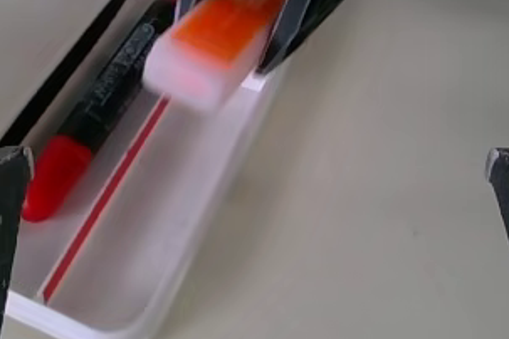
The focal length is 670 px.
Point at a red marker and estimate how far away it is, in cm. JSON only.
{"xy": [69, 153], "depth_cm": 25.4}
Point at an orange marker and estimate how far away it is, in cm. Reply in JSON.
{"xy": [204, 59], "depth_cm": 18.8}
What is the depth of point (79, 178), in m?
0.260
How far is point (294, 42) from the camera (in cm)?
20.3
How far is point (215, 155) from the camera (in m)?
0.276
